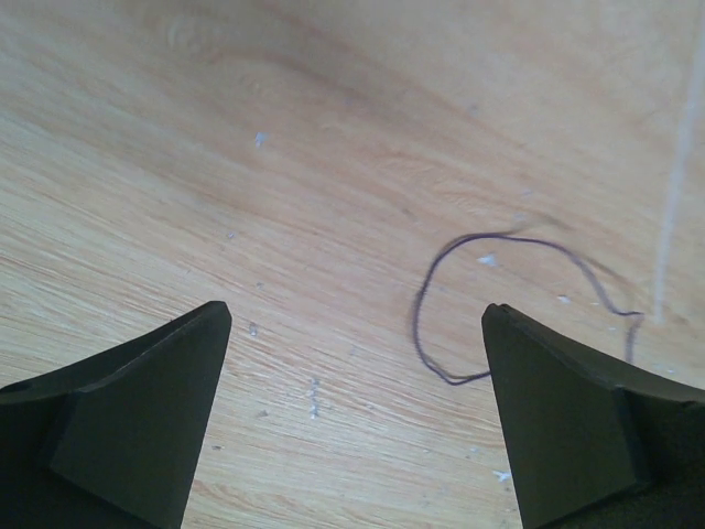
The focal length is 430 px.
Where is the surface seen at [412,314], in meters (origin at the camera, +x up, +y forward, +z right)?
(-0.028, 0.243, 0.033)

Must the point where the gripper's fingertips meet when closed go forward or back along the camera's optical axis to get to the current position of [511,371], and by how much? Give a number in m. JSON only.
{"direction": "back", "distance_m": 0.030}

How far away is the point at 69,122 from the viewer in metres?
0.172

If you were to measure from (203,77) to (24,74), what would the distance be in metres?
0.065

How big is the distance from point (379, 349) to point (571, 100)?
17.4 cm

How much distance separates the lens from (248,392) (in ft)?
0.744

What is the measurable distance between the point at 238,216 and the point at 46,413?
0.145 metres

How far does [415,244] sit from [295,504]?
170mm

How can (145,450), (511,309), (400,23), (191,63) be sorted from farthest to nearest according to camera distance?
(400,23) > (191,63) > (511,309) > (145,450)

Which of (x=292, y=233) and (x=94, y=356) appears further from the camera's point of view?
(x=292, y=233)

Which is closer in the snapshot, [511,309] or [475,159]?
[511,309]

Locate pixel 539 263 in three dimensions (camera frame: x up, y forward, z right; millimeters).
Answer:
(1, 259, 112)

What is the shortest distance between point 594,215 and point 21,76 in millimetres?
294

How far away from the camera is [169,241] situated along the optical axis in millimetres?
194

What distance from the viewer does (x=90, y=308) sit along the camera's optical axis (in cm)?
19.2

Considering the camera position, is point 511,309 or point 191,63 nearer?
point 511,309

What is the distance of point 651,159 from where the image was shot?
26.3 cm

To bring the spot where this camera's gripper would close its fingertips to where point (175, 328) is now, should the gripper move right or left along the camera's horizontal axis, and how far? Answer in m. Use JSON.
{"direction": "left", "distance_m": 0.041}

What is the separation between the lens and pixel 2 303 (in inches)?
7.15

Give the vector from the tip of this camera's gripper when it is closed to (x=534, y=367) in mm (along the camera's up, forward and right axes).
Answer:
(-7, -45, 50)

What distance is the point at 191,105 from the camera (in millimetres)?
183

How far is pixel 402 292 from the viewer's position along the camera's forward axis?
23.7 centimetres

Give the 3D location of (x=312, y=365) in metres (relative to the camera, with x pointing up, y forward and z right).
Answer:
(-0.054, 0.233, -0.022)

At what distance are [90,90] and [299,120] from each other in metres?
0.085

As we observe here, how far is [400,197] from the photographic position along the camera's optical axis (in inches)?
8.73

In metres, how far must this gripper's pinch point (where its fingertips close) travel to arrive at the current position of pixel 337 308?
0.079

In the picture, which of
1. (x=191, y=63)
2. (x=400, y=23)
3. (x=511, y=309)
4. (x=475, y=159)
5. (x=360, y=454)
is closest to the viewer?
(x=511, y=309)
